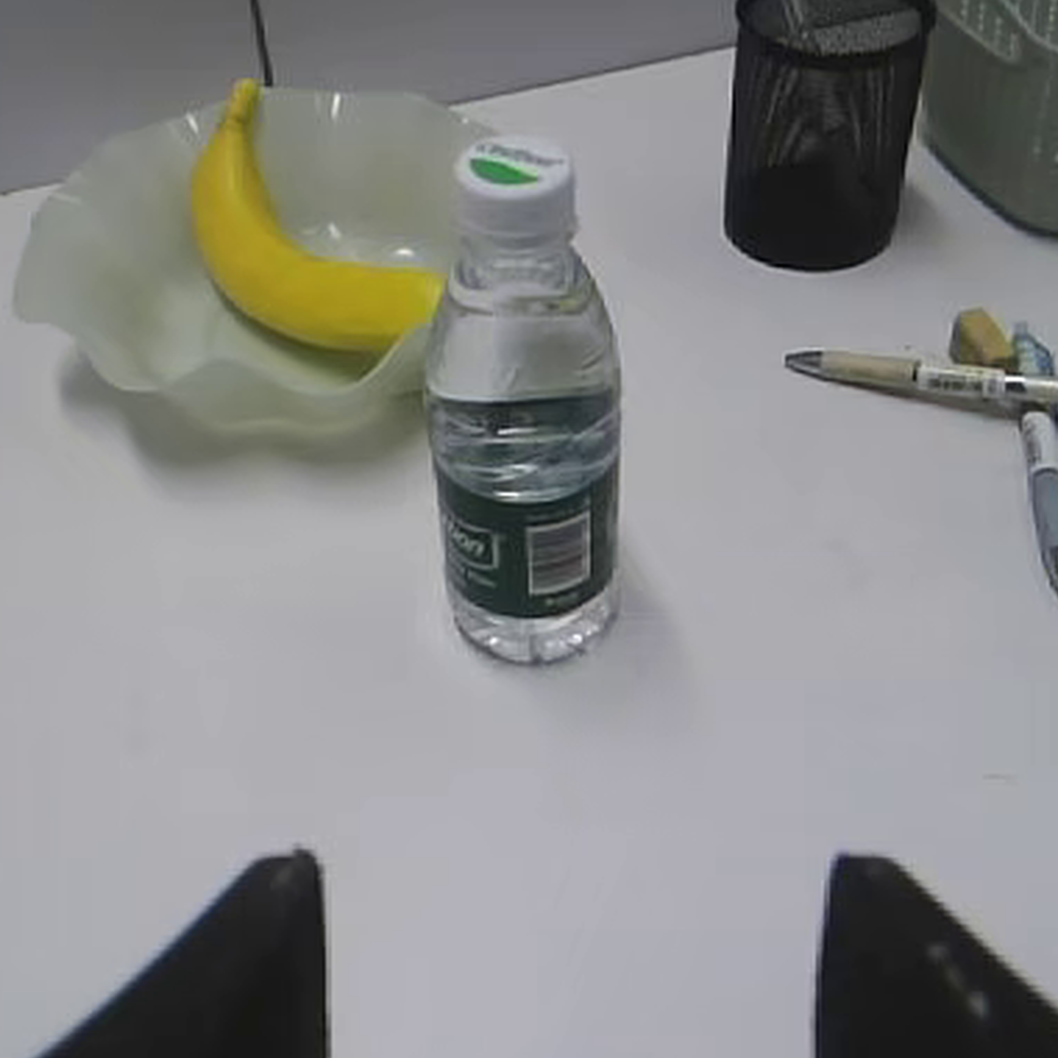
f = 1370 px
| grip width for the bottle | 0.055m |
